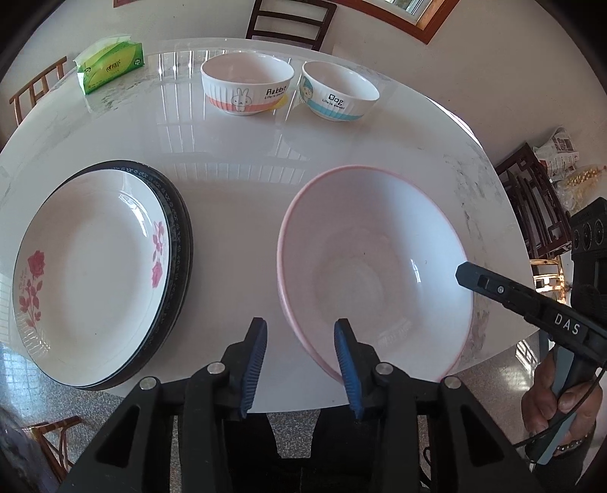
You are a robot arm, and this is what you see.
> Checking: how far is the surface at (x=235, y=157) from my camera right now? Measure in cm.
around 22.1 cm
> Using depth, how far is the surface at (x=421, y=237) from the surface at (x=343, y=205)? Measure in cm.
around 7.4 cm
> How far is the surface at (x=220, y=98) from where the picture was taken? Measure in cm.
around 20.1 cm
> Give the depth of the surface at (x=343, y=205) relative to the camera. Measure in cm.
around 16.8 cm
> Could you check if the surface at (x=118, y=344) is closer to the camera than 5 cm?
no
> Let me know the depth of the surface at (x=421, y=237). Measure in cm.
around 17.6 cm
